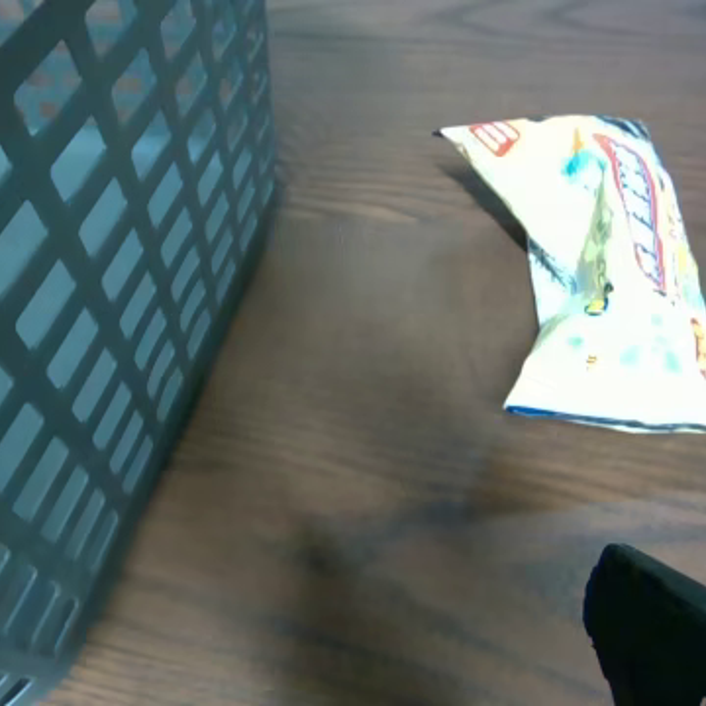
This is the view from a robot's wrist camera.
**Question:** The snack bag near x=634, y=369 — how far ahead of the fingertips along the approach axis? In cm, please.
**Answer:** 18.6cm

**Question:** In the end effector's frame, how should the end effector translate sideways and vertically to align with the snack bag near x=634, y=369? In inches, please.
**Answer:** 6.4in right, then 2.4in down

